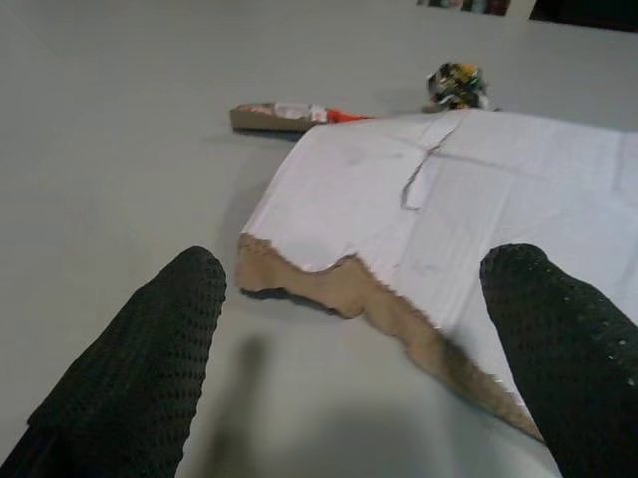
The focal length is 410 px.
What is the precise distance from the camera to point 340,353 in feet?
0.598

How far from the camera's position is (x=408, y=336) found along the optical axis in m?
0.180

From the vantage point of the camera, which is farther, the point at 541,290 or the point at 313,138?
the point at 313,138

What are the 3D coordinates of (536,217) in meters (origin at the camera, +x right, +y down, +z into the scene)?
(0.096, -0.009, 0.181)

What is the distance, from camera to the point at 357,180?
0.684 ft

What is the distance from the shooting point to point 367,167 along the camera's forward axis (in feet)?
0.696

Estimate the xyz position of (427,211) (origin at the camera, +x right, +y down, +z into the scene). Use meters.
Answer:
(0.051, -0.012, 0.197)

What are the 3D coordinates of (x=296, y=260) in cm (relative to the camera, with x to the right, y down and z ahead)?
(-1.1, 1.1, 18.7)

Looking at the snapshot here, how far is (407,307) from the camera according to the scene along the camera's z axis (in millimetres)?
180

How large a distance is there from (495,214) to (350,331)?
0.283ft

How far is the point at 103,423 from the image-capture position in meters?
0.055

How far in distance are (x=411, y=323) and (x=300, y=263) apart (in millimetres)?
56

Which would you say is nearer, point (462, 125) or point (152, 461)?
point (152, 461)

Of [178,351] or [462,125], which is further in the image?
[462,125]

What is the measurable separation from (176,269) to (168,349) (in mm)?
23

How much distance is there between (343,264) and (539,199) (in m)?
0.094

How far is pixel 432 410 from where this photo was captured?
164 millimetres

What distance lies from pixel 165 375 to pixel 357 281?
0.421 feet

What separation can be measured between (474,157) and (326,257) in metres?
0.092

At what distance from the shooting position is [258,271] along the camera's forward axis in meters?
0.191

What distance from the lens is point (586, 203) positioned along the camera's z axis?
0.179 meters
